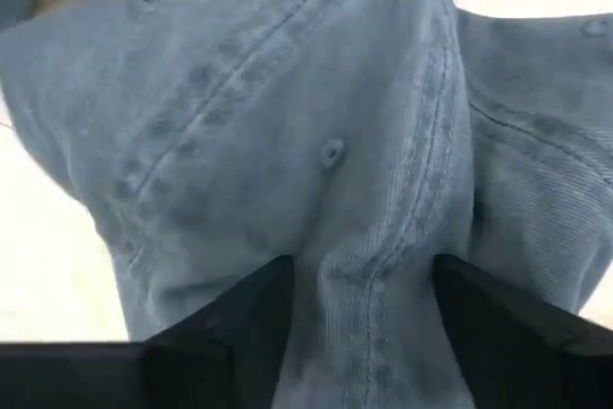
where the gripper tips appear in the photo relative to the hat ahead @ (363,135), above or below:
below
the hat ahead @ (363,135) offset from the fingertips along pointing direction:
1.0 centimeters
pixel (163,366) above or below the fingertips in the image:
below
